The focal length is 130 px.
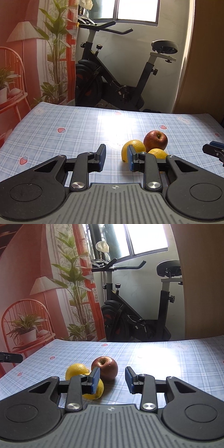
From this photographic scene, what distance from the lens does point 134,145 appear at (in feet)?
0.939

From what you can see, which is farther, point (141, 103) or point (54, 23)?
point (141, 103)

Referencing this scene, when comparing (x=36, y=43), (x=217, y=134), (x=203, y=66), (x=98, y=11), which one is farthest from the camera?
(x=98, y=11)

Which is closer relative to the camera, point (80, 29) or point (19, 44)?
point (19, 44)

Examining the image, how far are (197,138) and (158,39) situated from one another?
101.7cm

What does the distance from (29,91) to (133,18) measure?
4.149 ft

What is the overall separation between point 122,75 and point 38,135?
45.20 inches

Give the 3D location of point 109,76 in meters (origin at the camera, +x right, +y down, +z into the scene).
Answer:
(-0.020, -0.306, 1.089)

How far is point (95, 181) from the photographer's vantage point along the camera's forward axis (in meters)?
0.254

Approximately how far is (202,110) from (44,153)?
29.54 inches

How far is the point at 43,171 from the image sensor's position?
74mm

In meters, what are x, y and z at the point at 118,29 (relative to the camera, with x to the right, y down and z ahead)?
(0.062, -0.829, 1.111)

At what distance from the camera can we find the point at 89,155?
104mm

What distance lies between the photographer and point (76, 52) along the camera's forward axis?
1218 mm

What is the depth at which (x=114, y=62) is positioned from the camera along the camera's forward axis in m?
1.314

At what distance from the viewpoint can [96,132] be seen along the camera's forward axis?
0.396 metres

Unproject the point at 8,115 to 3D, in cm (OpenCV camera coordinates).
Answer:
(-64.7, 1.5, 61.6)

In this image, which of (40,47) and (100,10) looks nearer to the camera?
(40,47)

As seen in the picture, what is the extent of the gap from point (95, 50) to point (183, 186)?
47.19 inches

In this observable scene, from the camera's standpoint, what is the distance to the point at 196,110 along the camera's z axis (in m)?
0.607

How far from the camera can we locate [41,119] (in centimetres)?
42.5

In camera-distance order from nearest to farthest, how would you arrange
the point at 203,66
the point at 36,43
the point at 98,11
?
the point at 203,66, the point at 36,43, the point at 98,11

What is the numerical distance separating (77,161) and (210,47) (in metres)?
0.706
